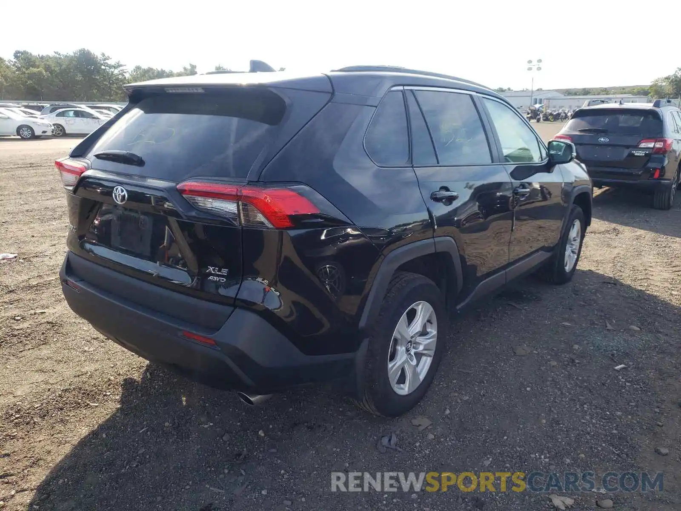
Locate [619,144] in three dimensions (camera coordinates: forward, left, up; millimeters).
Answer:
(8117, -4495, 1784)

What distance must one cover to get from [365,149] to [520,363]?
6.56 feet

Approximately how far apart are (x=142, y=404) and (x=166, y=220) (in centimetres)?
136

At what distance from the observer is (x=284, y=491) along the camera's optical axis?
242 cm

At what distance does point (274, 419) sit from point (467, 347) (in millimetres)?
1591

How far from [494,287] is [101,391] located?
2711 millimetres

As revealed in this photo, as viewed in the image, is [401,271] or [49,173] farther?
[49,173]

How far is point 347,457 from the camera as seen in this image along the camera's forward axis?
2.65 metres

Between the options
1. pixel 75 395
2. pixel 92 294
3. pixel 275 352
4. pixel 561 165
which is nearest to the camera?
pixel 275 352

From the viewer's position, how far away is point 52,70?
54.7 meters

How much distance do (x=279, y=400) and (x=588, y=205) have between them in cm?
389

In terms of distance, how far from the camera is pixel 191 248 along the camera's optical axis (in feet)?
7.20

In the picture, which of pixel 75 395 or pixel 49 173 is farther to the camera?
pixel 49 173

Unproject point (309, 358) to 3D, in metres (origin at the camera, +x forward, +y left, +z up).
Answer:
(2.31, 0.14, -0.47)

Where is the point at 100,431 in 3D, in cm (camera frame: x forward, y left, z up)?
(277, 132, -97)

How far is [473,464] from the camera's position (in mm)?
2594

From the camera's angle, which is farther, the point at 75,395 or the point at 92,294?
the point at 75,395

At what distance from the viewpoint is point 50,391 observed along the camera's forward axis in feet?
10.1

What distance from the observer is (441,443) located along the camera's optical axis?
9.01 ft

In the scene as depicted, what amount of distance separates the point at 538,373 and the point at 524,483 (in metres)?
1.08

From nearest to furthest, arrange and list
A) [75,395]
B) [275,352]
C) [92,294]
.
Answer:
[275,352]
[92,294]
[75,395]

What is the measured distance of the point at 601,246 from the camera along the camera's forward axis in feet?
20.9

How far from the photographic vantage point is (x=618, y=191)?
402 inches
